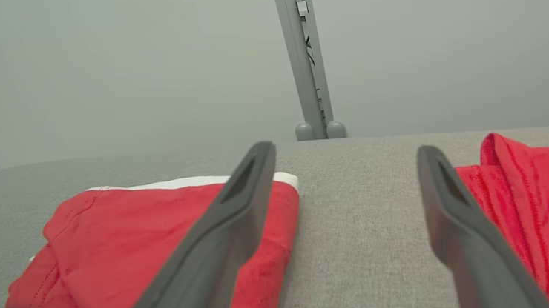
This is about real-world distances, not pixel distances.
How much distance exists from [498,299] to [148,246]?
230 mm

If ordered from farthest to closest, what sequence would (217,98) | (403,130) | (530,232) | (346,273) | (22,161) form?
(22,161) > (217,98) > (403,130) > (346,273) > (530,232)

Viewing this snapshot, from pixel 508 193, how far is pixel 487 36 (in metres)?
0.46

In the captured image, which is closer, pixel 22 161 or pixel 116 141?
pixel 116 141

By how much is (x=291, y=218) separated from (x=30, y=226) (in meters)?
0.30

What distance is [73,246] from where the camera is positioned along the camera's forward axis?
259 mm

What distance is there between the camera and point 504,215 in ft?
0.69

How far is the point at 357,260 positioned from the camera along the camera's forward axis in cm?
25.6

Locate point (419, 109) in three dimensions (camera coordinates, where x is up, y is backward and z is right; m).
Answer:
(0.088, -0.676, 0.282)

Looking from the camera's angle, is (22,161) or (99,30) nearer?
(99,30)

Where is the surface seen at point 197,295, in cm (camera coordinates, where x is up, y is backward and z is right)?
(-2.5, -7.0, -1.3)

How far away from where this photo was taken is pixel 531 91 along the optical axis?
0.58 m

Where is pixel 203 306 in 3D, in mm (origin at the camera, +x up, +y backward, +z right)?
(-27, -69, -12)

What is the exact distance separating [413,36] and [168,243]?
1.774 ft

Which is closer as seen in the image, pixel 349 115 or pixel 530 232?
pixel 530 232

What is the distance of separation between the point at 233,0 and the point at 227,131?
29.3 centimetres

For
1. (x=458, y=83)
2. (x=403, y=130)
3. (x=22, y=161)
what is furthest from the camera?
(x=22, y=161)

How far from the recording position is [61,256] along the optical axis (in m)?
0.25

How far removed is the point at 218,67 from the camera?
2.555ft

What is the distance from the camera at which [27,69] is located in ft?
3.17

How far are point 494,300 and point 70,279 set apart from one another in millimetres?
239

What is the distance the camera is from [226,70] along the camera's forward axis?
778mm

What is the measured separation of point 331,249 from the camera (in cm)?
27.2
